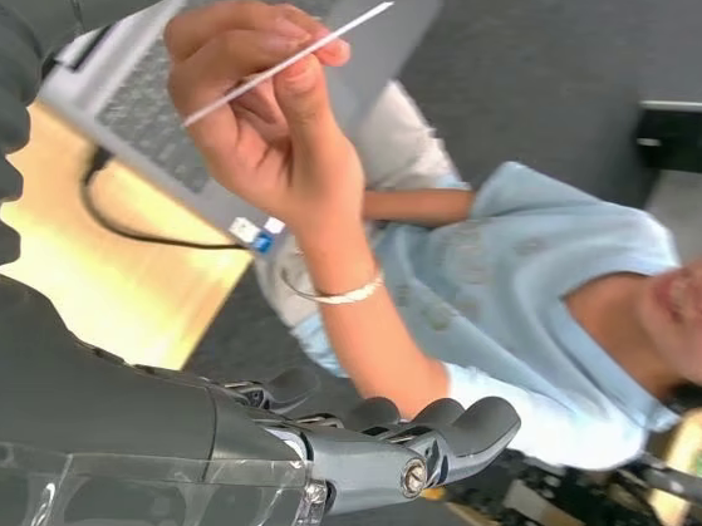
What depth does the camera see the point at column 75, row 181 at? 43.4 centimeters
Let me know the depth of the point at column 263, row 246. 54.9 centimeters
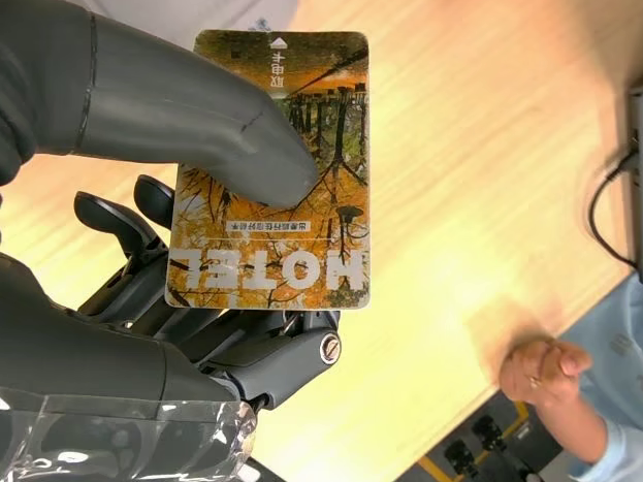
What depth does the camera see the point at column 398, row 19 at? 26.8 centimeters
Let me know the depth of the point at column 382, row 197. 31.3 centimeters
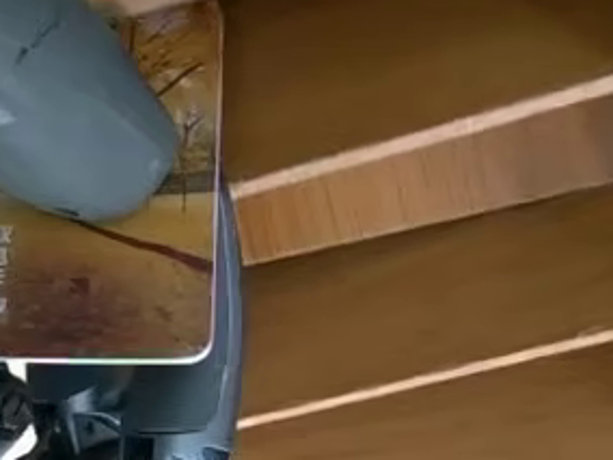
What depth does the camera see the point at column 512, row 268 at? 16.9 centimeters
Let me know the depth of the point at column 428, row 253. 17.7 centimeters
